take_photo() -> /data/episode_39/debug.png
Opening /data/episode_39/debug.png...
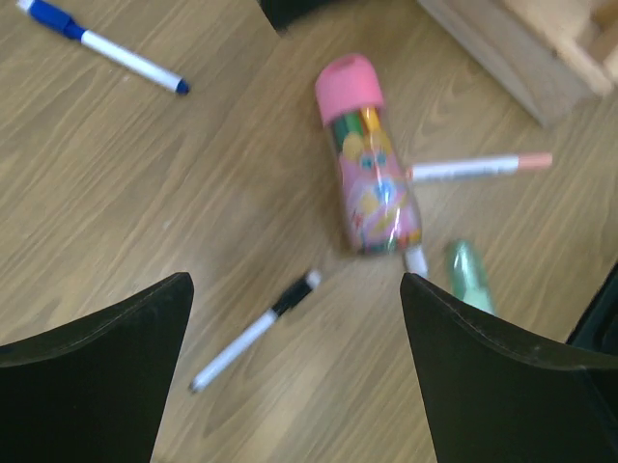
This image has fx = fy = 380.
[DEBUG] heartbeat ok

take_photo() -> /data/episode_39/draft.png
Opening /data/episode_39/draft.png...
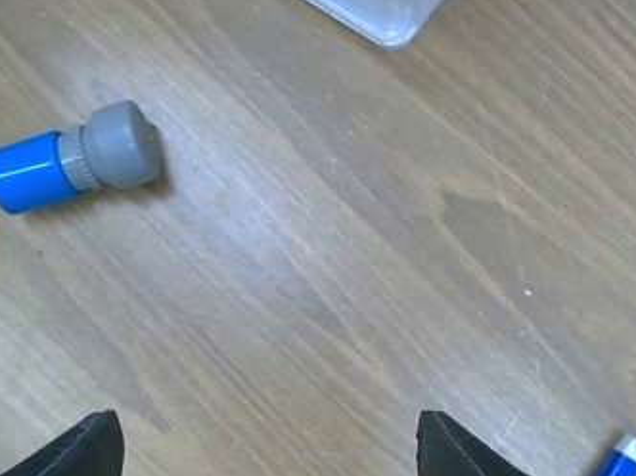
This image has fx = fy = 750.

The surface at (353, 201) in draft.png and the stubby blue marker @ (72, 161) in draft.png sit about 11.4 centimetres from each other.
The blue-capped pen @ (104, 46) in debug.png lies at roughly 24.6 centimetres from the camera.
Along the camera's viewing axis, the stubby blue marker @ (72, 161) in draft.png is 29.5 centimetres out.
